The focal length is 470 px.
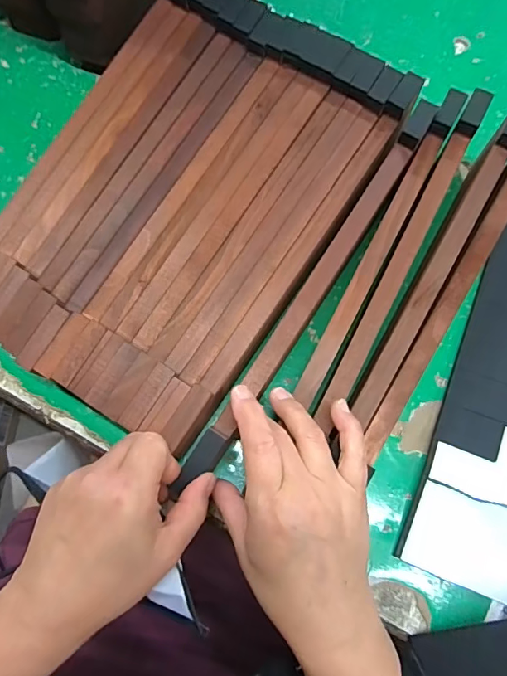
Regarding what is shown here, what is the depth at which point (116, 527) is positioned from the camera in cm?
24.6

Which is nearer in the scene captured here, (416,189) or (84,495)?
(84,495)

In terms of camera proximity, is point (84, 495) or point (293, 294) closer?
point (84, 495)

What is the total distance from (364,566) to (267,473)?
0.09 m

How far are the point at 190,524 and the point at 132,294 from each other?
7.00 inches

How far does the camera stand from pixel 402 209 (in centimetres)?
37.1

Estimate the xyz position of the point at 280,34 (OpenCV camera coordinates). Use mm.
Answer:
(21, -245, 399)

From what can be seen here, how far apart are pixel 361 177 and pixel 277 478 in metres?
0.24

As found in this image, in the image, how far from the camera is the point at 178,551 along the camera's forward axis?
0.27 metres

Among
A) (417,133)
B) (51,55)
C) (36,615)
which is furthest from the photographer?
(51,55)

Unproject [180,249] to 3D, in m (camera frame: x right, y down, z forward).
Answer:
(-0.057, -0.068, 0.368)

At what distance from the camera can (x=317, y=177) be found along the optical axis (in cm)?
38.0

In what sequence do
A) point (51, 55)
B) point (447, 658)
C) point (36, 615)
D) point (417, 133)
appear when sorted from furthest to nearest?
point (51, 55), point (417, 133), point (447, 658), point (36, 615)

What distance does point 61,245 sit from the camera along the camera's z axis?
0.37m

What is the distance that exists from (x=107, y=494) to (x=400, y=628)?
24.3 centimetres

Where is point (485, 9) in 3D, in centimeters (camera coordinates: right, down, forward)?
(24.5, -34.4, 52.4)

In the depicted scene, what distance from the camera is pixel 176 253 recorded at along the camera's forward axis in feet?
1.20

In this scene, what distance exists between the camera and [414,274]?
1.184ft

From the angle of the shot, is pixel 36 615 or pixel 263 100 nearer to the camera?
pixel 36 615

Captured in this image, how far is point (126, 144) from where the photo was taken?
1.292ft

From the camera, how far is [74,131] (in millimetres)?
400

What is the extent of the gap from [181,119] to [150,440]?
27.0cm

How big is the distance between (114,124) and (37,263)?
5.26 inches
